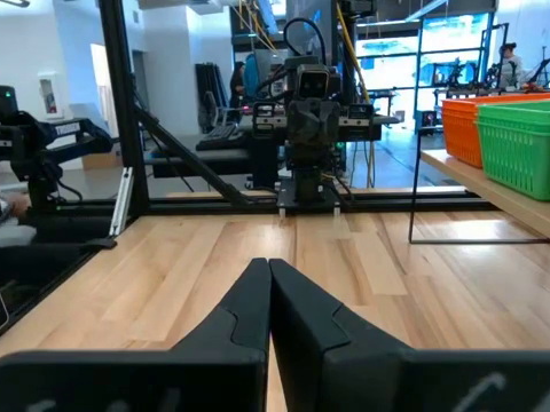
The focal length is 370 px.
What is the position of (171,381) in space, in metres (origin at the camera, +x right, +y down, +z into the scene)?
(-0.010, 0.017, 0.035)

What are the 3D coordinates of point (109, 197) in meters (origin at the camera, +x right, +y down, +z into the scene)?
(-0.379, -0.020, 0.823)

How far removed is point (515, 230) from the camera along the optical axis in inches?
24.99

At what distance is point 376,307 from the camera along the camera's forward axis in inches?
16.94

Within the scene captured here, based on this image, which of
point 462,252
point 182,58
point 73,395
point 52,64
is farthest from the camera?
point 182,58

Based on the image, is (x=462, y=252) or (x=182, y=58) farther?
(x=182, y=58)

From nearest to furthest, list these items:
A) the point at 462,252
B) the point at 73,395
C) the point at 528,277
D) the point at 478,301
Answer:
the point at 73,395
the point at 478,301
the point at 528,277
the point at 462,252

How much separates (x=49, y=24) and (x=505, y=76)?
4.690 metres

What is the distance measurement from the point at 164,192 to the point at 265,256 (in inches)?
17.30

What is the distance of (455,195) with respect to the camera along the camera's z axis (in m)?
0.756

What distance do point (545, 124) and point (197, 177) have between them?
2.678ft

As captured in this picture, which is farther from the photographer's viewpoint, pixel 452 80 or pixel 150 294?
pixel 452 80

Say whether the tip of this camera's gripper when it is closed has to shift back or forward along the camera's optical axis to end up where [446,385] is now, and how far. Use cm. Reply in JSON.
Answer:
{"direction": "back", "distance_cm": 7.1}

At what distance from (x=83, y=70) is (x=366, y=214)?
4650mm

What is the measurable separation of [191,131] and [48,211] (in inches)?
171.46

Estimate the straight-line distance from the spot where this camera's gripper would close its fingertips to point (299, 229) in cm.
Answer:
55.7

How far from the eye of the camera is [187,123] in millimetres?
4944

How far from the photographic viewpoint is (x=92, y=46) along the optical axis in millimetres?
4452

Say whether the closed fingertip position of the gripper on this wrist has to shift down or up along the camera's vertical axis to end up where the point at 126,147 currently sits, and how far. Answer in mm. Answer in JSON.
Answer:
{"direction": "up", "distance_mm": 139}

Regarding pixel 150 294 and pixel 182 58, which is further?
pixel 182 58

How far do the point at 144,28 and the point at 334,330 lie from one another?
543.7cm

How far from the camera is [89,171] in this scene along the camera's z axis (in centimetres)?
383.4

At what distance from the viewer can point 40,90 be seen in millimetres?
4037

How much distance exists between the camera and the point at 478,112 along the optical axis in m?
0.380

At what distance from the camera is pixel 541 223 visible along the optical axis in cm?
28.7

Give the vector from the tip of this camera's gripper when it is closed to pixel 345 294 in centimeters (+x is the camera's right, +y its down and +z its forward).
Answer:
(8.3, 8.7, 34.9)

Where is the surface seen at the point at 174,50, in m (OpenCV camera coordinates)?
(-1.302, -2.010, 4.739)
